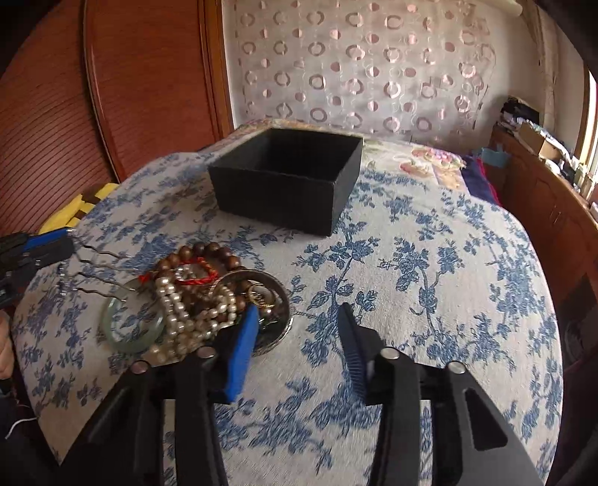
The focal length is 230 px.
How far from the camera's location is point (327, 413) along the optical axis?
109 millimetres

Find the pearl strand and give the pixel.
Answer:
(179, 314)

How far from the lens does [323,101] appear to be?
1.701 m

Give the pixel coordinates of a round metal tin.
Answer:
[276,299]

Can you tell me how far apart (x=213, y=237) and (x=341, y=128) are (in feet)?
6.600

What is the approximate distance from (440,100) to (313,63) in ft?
3.609

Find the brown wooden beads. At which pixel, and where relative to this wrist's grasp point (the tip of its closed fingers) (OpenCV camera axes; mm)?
(199, 252), offset (-87, -36, 60)

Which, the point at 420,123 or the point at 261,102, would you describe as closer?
the point at 420,123

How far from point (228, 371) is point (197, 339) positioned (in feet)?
0.256

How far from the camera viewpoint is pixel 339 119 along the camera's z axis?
177.8 centimetres

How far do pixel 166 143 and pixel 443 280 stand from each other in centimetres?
119.5

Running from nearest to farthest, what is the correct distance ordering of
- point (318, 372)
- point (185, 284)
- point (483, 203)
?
point (318, 372), point (185, 284), point (483, 203)

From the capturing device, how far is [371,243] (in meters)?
0.200

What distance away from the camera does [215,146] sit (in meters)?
1.035

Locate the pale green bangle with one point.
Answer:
(132,325)

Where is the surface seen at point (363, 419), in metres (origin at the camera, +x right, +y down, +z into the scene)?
(0.038, 0.097, 0.104)

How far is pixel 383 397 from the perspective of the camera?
6.0 cm

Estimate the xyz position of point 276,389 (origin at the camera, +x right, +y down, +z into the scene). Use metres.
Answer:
(-0.013, 0.082, 0.120)

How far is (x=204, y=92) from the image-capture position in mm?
993

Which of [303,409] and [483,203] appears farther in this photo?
[483,203]

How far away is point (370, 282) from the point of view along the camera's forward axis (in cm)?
17.1
